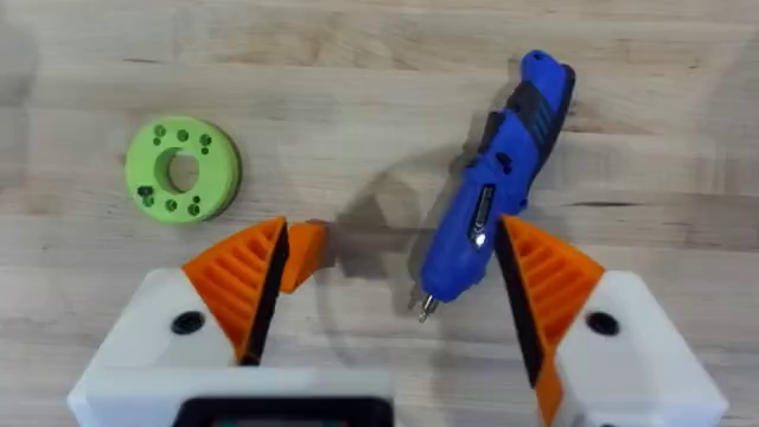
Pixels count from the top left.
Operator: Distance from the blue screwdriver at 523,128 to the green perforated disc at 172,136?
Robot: 275mm.
